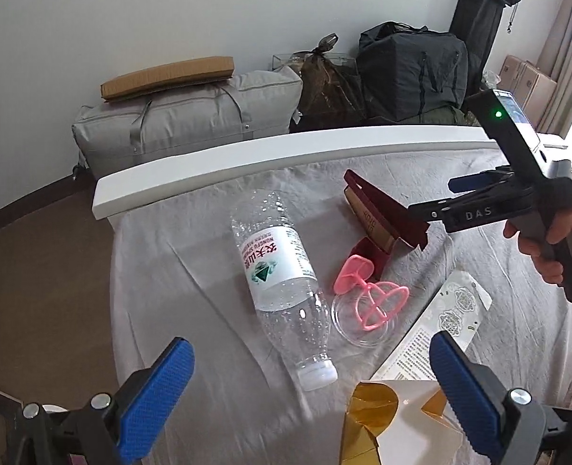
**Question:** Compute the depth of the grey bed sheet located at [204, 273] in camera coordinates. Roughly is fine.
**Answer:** The grey bed sheet located at [204, 273] sits about 31cm away.

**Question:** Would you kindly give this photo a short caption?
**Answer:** Assorted items on a grey-covered bed

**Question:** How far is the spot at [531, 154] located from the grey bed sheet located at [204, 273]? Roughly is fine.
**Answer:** I'd say 33cm.

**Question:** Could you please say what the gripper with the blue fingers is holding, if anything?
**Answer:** The gripper with the blue fingers is open and isn't holding anything.

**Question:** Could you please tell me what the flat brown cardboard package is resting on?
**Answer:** A grey storage bag

